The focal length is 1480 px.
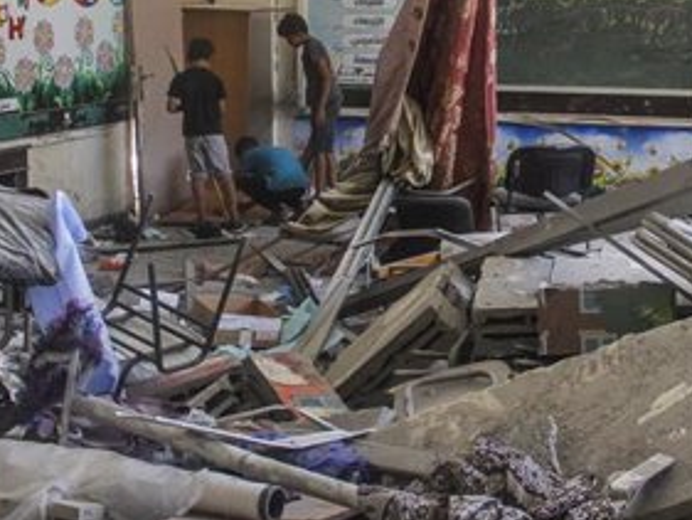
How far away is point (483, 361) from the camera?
221 inches

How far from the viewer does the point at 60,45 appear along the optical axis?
10242mm

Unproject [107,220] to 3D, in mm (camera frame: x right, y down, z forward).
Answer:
(-1709, -289, 10962)

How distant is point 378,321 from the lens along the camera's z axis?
6008mm

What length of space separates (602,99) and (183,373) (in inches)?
286

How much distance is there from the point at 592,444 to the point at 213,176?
7.27 m

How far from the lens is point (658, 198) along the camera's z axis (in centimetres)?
602

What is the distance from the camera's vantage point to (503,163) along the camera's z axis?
38.8ft

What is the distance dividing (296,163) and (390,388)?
5.43m

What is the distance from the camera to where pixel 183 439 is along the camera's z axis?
154 inches

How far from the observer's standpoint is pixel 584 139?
11.7 metres

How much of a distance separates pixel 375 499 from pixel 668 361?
1087 millimetres

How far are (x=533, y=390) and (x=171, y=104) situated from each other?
24.2ft

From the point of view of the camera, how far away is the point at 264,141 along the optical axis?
12.4 m

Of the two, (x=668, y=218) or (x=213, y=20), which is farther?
(x=213, y=20)

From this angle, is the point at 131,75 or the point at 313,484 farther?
the point at 131,75

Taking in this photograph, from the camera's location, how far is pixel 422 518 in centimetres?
335

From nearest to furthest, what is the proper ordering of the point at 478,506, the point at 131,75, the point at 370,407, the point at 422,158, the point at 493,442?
the point at 478,506 < the point at 493,442 < the point at 370,407 < the point at 422,158 < the point at 131,75

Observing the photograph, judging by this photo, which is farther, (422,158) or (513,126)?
(513,126)

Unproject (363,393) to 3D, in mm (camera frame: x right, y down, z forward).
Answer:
(69, 508, 5734)

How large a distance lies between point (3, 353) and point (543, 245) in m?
2.47

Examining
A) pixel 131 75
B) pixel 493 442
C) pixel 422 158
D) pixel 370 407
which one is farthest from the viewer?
pixel 131 75

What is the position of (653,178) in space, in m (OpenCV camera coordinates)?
(1.28, -0.34, 6.09)
